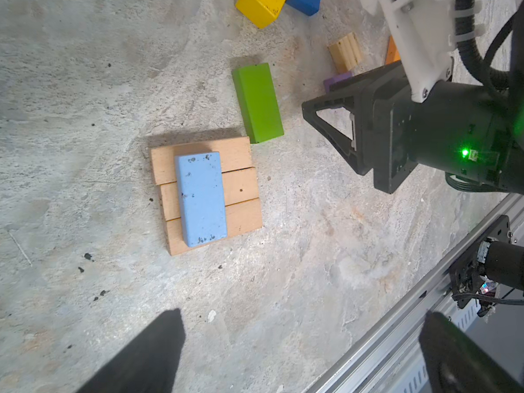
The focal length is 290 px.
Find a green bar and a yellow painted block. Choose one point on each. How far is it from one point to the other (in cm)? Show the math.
Green bar: pixel (252, 78), depth ≈ 24.5 cm
Yellow painted block: pixel (261, 1), depth ≈ 23.3 cm
Difference in the image plane ≈ 5.5 cm
Depth difference = 24.5 − 23.3 = 1.2 cm
Distance = √(difference in the image plane² + depth difference²) = √(5.5² + 1.2²) = 5.6 cm
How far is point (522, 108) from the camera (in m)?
0.11
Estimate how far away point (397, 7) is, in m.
0.18
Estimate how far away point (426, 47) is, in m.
0.19
